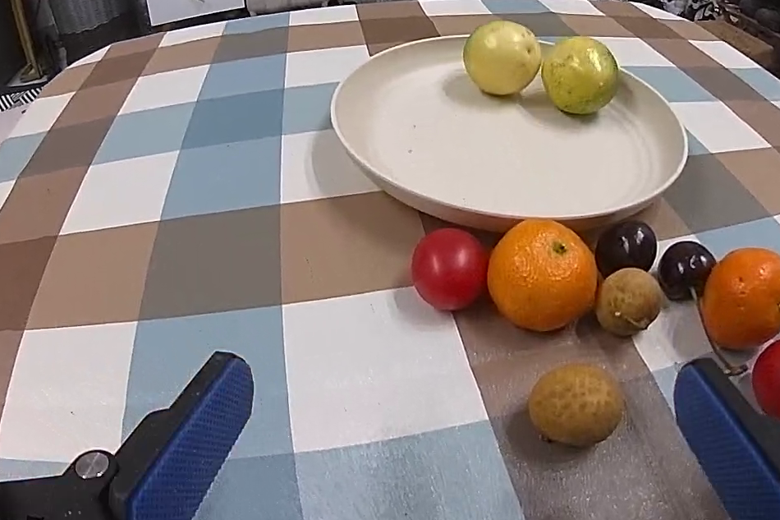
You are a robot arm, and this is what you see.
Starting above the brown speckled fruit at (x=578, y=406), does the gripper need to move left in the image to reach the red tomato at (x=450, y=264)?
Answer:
yes
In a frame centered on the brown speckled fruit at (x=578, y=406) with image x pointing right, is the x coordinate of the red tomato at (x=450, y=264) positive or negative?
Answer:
negative
